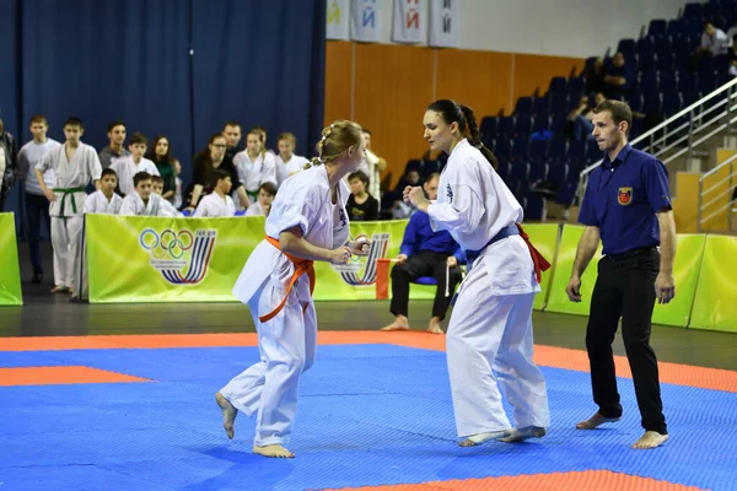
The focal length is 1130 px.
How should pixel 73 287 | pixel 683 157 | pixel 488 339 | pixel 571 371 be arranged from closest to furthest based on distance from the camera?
pixel 488 339 → pixel 571 371 → pixel 73 287 → pixel 683 157

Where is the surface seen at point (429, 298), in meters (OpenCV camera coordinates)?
(0.73, 0.64, 13.63)

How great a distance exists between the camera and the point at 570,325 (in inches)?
441

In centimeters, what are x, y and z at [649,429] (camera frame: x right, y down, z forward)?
(135, 88, 545)

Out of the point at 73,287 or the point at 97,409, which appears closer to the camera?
the point at 97,409

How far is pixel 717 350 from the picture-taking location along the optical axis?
31.1 ft

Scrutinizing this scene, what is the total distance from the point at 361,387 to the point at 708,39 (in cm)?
1409

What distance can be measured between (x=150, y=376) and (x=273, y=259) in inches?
102

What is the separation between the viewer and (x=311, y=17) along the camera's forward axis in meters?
19.3

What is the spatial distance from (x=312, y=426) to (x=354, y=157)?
1.48 metres

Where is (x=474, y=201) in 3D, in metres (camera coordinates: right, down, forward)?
(0.49, -0.20, 5.27)

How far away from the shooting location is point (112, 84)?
1814cm

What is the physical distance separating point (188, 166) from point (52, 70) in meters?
2.66

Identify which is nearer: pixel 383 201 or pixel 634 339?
pixel 634 339

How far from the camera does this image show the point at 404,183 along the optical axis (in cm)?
1941

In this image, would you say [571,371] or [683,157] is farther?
[683,157]

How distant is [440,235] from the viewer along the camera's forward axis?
10695 mm

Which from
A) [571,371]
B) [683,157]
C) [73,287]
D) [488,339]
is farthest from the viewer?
[683,157]

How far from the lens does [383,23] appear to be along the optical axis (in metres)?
21.2

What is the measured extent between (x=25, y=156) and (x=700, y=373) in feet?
27.4

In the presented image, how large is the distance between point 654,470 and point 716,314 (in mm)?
6434

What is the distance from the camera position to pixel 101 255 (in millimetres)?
11742

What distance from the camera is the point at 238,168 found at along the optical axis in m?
13.4
